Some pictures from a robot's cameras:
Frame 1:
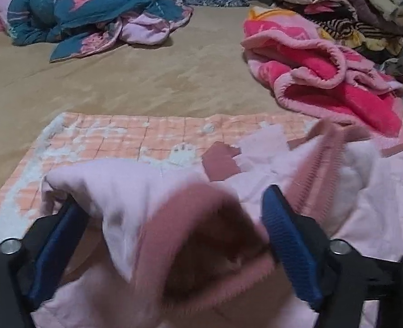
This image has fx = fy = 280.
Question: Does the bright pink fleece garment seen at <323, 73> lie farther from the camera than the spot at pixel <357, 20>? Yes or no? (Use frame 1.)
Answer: No

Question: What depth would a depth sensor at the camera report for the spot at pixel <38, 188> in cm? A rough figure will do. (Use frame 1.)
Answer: About 42 cm from the camera.

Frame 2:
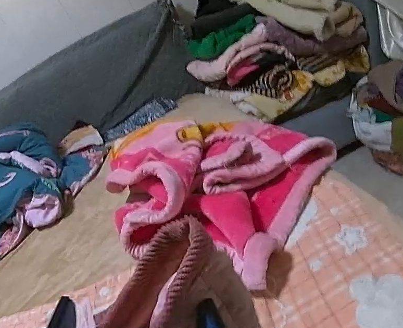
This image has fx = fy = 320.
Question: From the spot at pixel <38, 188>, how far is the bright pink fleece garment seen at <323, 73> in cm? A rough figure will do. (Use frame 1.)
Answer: Approximately 67 cm.

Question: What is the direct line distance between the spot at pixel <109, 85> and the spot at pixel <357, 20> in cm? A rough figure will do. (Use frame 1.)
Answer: Straight line: 152 cm.

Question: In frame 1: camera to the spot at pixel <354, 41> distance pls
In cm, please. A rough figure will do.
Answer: Roughly 136 cm.

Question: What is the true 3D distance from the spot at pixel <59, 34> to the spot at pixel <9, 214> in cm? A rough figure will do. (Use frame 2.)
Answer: I'd say 137 cm.

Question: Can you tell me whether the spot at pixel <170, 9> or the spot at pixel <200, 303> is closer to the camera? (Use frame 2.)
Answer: The spot at pixel <200, 303>, I think.

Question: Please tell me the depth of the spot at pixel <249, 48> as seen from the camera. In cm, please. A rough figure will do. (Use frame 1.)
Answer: The camera is 81 cm from the spot at pixel <249, 48>.

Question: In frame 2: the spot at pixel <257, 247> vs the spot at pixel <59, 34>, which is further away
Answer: That's the spot at pixel <59, 34>.

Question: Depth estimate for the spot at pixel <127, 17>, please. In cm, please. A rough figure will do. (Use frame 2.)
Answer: Close to 187 cm.

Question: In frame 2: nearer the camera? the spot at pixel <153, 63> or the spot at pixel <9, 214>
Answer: The closer one is the spot at pixel <9, 214>.

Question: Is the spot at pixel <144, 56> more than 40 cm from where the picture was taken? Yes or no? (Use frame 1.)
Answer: Yes

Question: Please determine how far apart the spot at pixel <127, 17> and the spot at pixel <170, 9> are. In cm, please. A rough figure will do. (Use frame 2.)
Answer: Approximately 28 cm.

